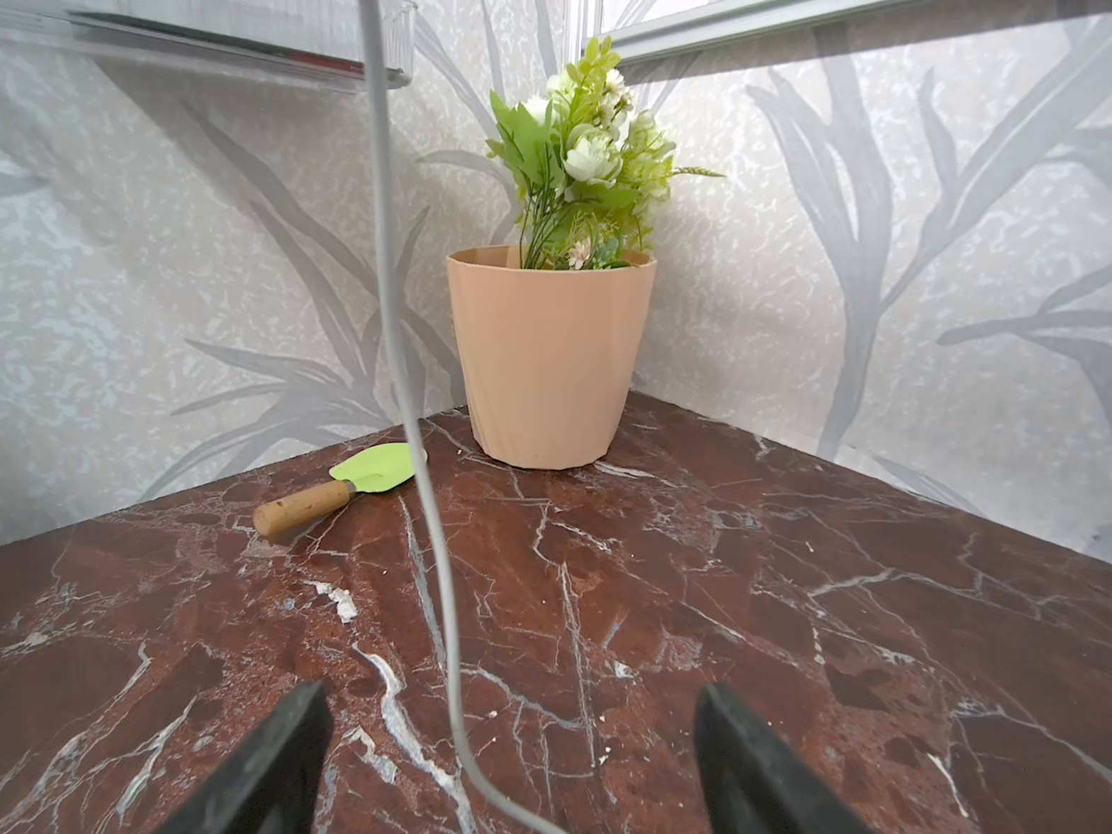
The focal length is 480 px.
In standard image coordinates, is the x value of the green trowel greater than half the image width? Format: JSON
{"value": "no"}

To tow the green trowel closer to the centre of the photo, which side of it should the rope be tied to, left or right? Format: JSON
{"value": "right"}

